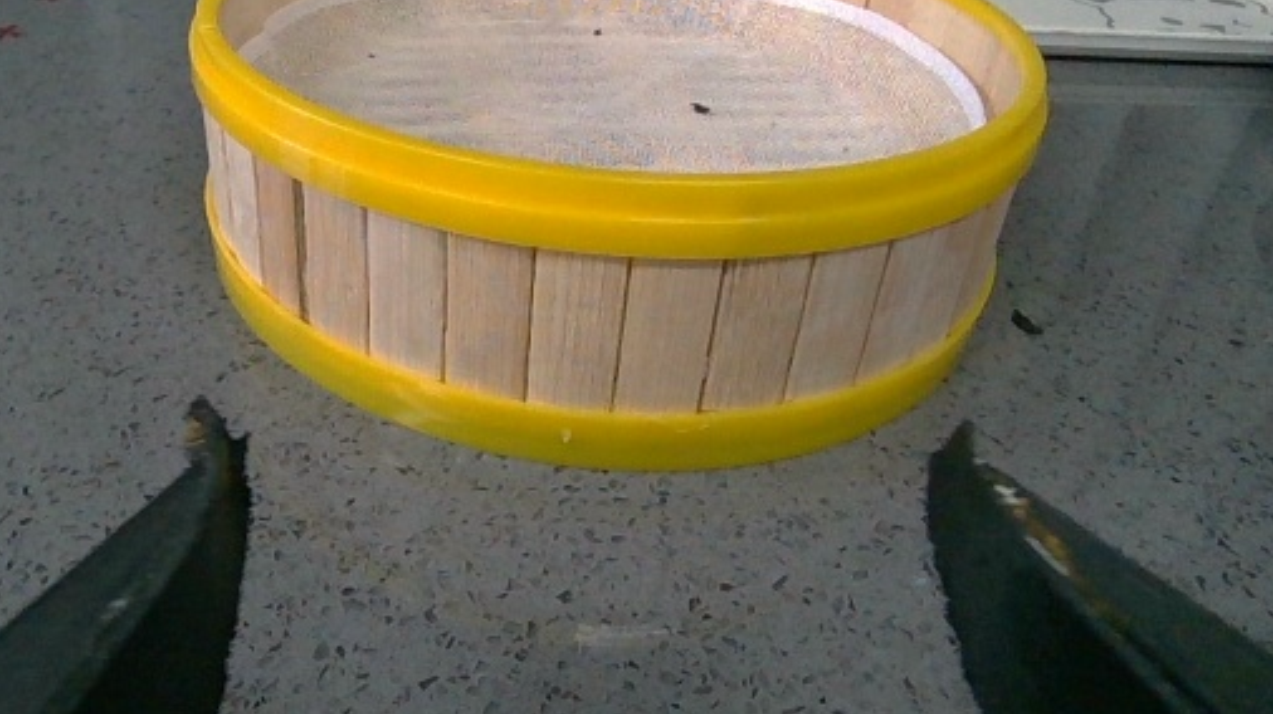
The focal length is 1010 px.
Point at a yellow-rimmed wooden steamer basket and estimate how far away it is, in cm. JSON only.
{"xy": [572, 313], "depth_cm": 19.1}
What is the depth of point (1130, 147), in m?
0.365
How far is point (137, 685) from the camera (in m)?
0.074
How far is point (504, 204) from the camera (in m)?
0.182
